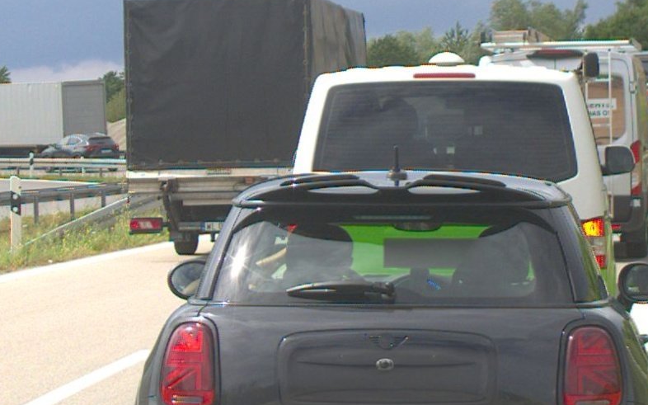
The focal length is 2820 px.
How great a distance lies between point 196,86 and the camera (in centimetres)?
3419

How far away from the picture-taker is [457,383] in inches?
348

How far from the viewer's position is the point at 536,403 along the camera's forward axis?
8.71m

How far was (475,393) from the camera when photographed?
884cm

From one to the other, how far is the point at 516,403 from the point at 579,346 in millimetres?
307

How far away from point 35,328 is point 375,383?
1431 centimetres

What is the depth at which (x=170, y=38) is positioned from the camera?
34.3 metres

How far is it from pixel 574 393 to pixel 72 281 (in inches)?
843

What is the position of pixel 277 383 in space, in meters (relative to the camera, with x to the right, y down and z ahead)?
(-0.15, 0.56, 8.85)

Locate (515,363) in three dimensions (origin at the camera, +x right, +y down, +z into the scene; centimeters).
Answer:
(59, 49, 869)

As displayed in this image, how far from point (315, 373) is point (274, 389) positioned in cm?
16

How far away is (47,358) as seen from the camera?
19721 millimetres

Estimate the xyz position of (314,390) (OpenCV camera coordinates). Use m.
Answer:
(-0.03, 0.58, 8.77)

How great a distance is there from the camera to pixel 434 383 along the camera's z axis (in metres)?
8.77

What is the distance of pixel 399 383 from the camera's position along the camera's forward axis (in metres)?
8.87

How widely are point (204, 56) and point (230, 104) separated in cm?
67

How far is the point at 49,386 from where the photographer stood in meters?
17.6
